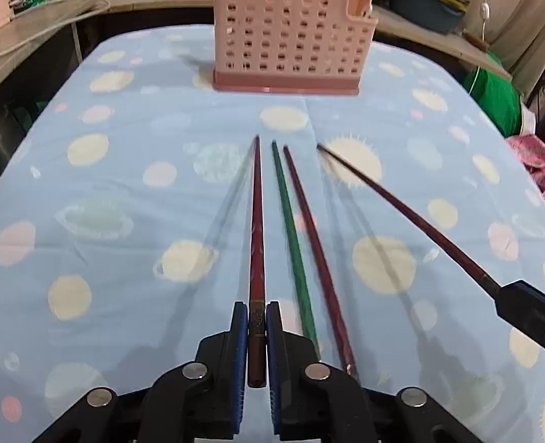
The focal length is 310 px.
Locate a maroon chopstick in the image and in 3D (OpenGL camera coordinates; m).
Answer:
[317, 250], at (0.033, -0.021, -0.225)

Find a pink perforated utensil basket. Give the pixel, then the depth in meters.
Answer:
(286,39), 0.297 meters

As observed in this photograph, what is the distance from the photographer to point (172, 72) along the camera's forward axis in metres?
0.364

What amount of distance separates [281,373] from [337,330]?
0.403 feet

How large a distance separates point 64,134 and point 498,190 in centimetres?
50.4

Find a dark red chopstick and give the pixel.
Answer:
(256, 224)

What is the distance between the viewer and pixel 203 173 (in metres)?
0.259

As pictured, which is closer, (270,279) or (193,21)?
(270,279)

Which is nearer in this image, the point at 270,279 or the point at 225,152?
the point at 270,279

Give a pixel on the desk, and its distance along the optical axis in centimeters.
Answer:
[114, 255], 20.4 centimeters

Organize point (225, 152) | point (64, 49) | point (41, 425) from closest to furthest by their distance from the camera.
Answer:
1. point (41, 425)
2. point (225, 152)
3. point (64, 49)

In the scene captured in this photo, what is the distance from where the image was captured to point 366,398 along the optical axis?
0.067 meters

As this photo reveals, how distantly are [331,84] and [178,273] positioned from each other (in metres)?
0.288

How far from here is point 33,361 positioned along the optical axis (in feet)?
0.482

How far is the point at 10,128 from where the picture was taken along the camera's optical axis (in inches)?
16.29

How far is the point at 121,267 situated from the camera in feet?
0.654

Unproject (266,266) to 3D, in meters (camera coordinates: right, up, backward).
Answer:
(-0.004, -0.031, -0.216)

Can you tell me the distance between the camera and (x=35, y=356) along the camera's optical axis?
0.490ft

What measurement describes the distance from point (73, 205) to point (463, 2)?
928 millimetres

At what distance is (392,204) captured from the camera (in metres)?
0.249

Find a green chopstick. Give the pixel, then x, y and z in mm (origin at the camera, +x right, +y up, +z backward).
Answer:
(290,234), at (13, -10, -232)

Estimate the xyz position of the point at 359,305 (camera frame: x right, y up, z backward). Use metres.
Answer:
(0.061, -0.058, -0.205)
